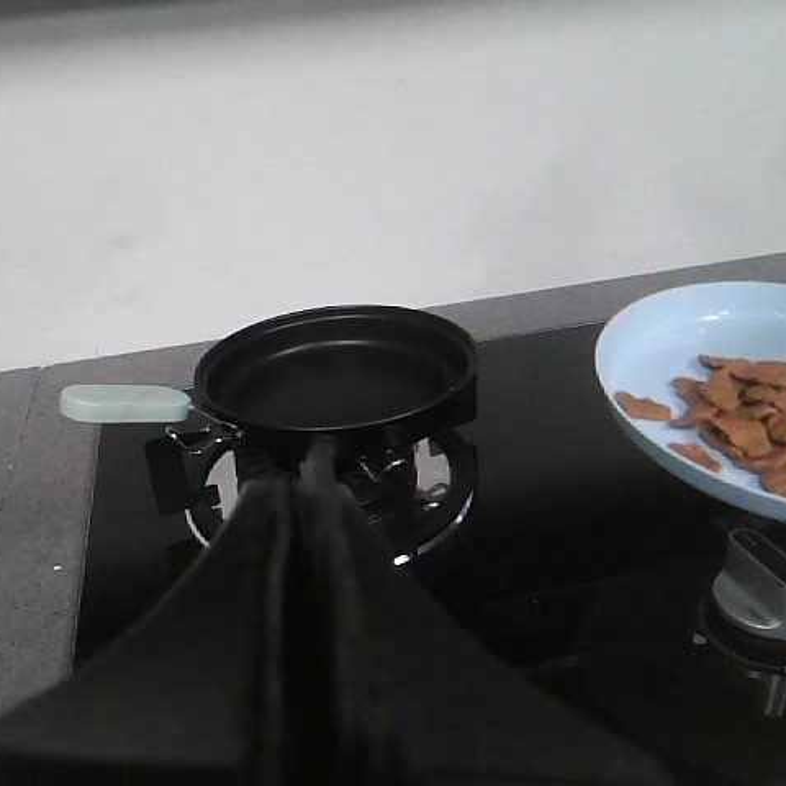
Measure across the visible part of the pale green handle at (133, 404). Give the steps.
Real size ~ 6.5 cm
Edges: (59, 404), (190, 404)
Apparent size = 190 - 59 = 131 px
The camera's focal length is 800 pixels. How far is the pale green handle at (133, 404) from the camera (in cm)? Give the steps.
Depth = focal length * real size / apparent size = 800 * 6.5 / 131 = 39.7 cm
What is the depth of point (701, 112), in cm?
73.0
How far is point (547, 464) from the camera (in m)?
0.506
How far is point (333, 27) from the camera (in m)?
0.641
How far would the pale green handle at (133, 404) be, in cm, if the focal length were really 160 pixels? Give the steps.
Depth = focal length * real size / apparent size = 160 * 6.5 / 131 = 7.9 cm
